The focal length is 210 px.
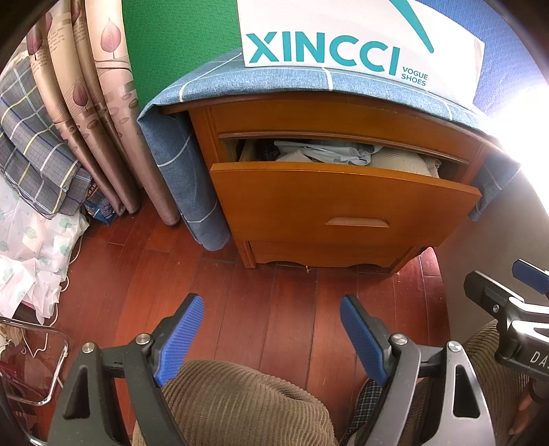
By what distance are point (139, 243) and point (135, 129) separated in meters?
0.439

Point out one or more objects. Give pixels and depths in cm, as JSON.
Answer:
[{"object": "wooden nightstand", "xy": [343, 117], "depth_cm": 24.9}, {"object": "red wooden floor", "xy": [268, 309], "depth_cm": 54.6}, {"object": "blue checked cloth", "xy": [275, 82], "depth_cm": 16.0}]

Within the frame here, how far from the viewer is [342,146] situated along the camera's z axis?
1.059ft

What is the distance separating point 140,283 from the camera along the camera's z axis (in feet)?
1.965

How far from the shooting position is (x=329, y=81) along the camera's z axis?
156 mm

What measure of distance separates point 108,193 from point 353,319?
90.3 centimetres

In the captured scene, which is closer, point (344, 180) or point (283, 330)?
point (344, 180)

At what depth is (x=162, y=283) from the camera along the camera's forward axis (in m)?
0.598

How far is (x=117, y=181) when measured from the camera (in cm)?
63.1

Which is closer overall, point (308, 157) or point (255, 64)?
point (255, 64)

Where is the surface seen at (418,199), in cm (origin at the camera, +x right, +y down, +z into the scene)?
(24.5, -6.1, 28.8)

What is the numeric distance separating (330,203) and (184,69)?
640 mm

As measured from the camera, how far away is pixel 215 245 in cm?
46.9

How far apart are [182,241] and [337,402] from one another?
2.252ft

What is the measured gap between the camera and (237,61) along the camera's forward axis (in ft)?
0.770

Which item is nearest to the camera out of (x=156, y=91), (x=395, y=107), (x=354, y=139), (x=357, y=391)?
(x=395, y=107)

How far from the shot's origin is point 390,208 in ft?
1.047

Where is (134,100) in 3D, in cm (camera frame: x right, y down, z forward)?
(-33.5, -33.0, 35.4)
